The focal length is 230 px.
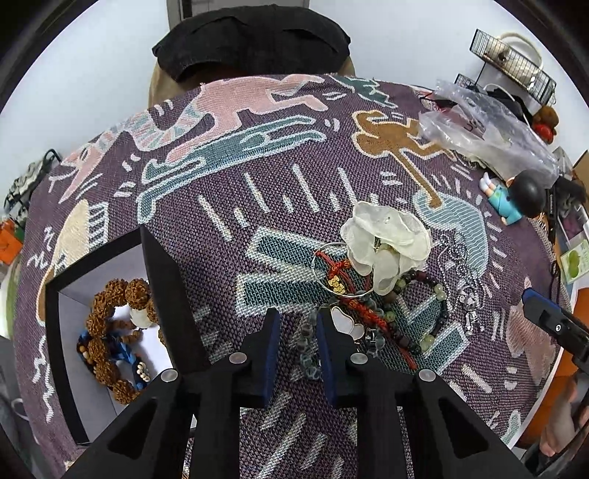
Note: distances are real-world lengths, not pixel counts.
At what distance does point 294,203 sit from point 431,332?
0.519 feet

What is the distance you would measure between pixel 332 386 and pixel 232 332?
0.096 metres

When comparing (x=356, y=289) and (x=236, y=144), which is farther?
(x=236, y=144)

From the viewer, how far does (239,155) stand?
0.218 meters

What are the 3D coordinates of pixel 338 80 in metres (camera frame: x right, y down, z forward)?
(0.074, -0.311, 0.307)

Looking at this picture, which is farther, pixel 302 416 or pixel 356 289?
pixel 356 289

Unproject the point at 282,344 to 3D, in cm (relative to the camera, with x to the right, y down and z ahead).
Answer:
(-0.9, 5.9, 14.3)

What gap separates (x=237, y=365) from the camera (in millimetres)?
74

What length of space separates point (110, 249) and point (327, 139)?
0.242 meters

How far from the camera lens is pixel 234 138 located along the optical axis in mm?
233

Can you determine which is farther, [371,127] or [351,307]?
[371,127]

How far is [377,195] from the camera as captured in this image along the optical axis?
207mm

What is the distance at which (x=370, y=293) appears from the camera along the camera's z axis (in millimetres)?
156

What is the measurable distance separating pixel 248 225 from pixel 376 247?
0.335 feet

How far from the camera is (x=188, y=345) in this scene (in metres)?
0.111

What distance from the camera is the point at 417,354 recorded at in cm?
14.1

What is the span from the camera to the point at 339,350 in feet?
0.272
